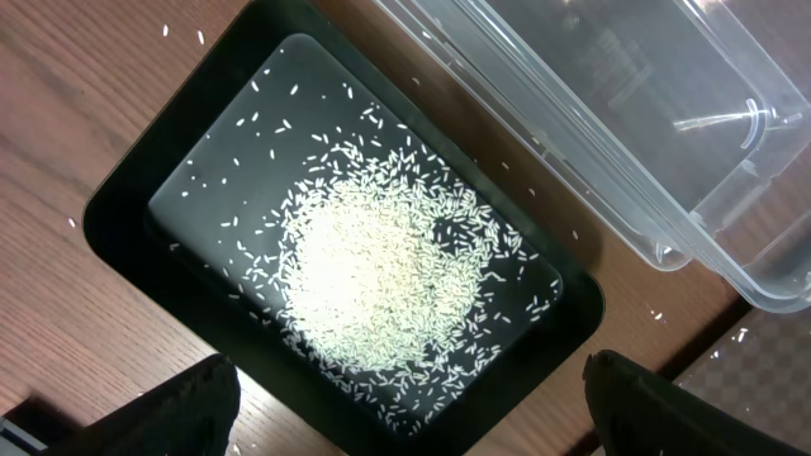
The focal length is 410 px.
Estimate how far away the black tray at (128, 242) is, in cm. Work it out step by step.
Physical size ≈ 27.9 cm
Edges: (173, 100), (506, 414)
Size in pixels = sqrt((506 - 173)^2 + (414 - 100)^2) = 458 px
Distance = focal length * physical size / size in pixels = 410 * 27.9 / 458 = 25.0 cm
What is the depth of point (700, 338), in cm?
29.6
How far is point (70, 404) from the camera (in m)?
0.299
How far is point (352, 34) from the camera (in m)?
0.254
